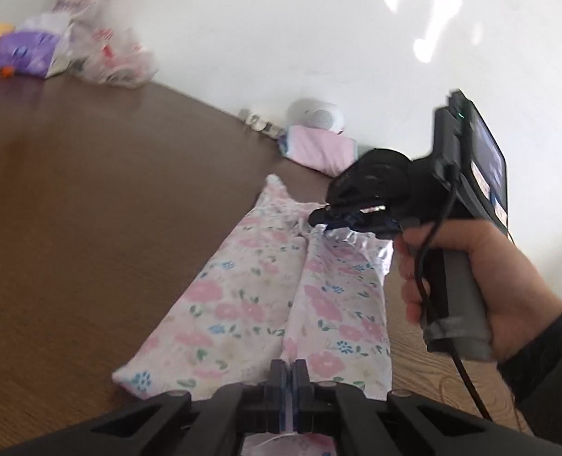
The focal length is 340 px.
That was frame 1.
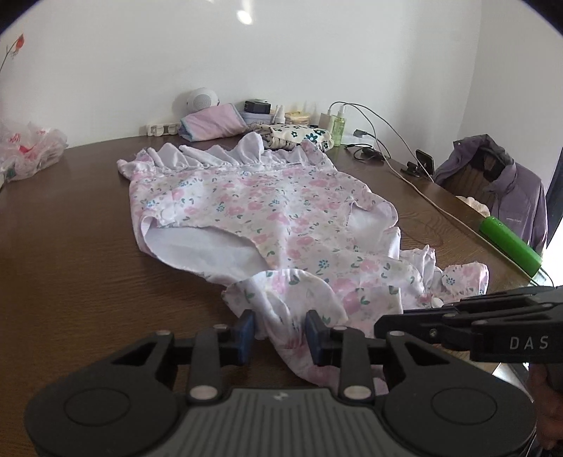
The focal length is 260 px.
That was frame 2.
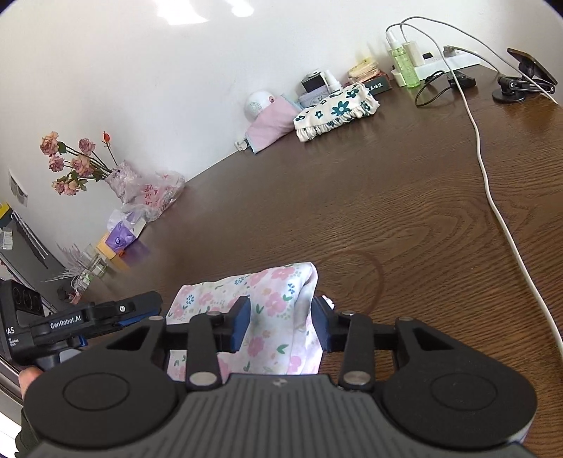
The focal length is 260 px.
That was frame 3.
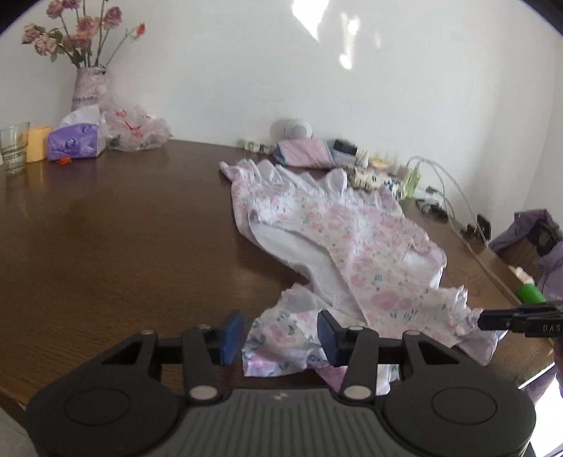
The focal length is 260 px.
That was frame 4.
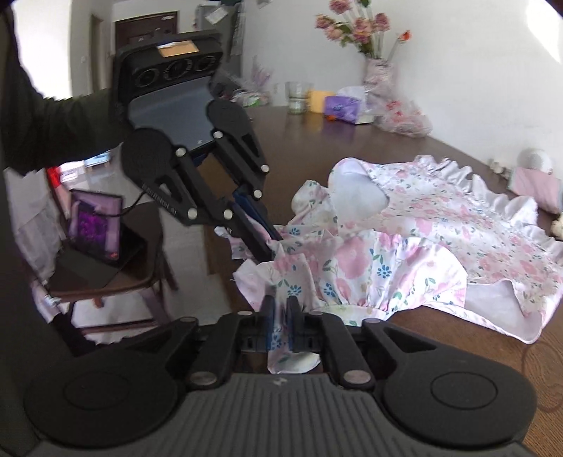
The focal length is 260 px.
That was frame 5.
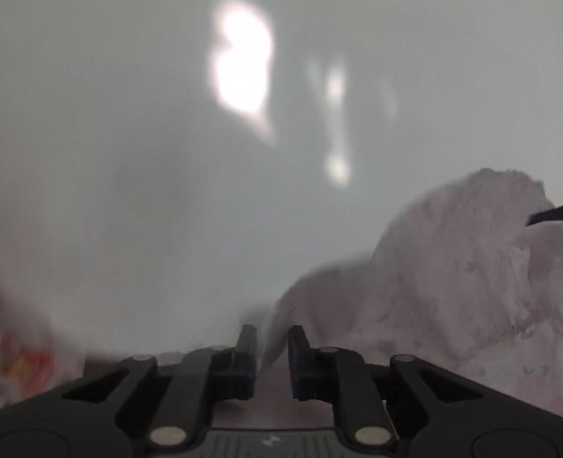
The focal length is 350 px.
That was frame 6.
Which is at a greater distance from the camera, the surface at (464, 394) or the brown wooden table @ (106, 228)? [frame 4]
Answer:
The brown wooden table @ (106, 228) is further.
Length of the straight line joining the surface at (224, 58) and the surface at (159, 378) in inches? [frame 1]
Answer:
29.7 inches or so.
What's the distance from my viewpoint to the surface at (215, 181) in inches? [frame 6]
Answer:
Looks like 22.3 inches.
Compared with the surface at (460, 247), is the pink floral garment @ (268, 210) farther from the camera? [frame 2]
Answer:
Nope
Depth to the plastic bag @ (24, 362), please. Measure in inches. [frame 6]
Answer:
Around 17.7 inches.
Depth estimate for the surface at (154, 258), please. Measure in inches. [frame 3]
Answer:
It's about 21.2 inches away.
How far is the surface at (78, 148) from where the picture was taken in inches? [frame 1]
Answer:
That's 12.7 inches.
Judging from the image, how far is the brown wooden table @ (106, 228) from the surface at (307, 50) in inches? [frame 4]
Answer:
Best guess: 29.8 inches.
